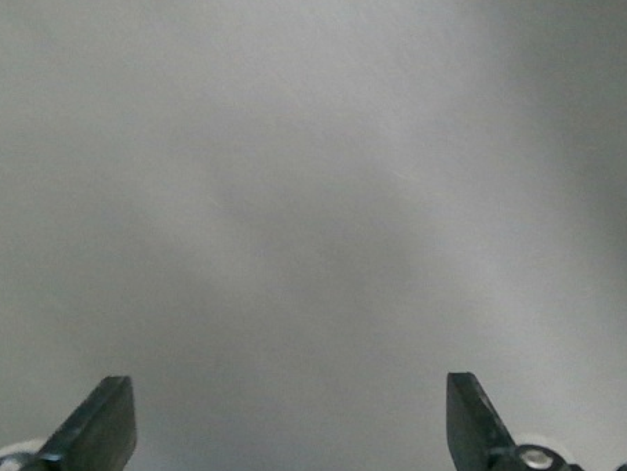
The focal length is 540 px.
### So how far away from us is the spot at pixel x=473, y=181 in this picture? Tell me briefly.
36.8 centimeters, roughly.

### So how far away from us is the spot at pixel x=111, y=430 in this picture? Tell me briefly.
14.0 centimeters, roughly.

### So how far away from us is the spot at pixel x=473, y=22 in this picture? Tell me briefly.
33.4 centimeters, roughly.

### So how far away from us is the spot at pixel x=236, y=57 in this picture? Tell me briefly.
35.5 centimeters, roughly.

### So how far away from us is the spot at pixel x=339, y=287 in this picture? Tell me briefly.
40.2 centimeters, roughly.

